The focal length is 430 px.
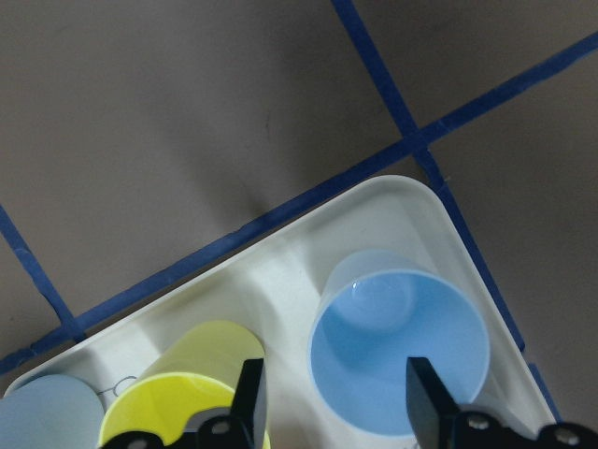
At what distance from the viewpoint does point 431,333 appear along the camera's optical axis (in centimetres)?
23.1

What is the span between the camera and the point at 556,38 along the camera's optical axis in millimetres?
241

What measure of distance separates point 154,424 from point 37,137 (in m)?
0.176

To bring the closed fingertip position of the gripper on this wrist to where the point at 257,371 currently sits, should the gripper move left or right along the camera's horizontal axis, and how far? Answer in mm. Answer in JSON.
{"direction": "left", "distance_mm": 27}

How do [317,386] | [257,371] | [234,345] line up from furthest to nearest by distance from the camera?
[234,345] > [317,386] > [257,371]

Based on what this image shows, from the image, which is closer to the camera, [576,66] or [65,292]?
[576,66]

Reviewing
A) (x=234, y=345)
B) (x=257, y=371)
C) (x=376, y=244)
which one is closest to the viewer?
(x=257, y=371)

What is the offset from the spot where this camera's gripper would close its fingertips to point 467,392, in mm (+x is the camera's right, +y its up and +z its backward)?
(59, -14, -26)

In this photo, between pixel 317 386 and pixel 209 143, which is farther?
pixel 209 143

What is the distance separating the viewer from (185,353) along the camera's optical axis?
0.211 m

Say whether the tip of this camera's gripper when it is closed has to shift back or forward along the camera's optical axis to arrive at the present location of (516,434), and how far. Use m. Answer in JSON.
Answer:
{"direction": "back", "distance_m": 0.050}

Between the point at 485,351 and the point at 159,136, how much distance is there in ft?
0.667

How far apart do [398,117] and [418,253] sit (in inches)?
3.17

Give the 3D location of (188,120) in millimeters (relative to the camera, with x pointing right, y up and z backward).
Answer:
(-65, 61, -250)

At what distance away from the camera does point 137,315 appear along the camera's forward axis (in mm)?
262

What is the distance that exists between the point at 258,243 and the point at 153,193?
0.227 feet

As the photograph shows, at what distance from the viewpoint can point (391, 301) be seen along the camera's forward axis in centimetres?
26.1

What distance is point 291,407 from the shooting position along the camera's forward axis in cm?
27.7

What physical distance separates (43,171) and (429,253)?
0.766 ft

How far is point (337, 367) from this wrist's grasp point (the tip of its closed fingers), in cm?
6.1

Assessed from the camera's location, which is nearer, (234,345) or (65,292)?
(234,345)

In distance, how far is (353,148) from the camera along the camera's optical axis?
0.826ft

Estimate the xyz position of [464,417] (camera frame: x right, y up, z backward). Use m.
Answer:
(0.043, -0.050, -0.113)

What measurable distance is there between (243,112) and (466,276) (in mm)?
163

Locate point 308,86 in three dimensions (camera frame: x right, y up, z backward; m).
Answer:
(0.004, 0.079, -0.246)

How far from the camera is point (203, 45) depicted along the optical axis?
24.3 centimetres

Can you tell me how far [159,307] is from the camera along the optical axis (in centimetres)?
26.6
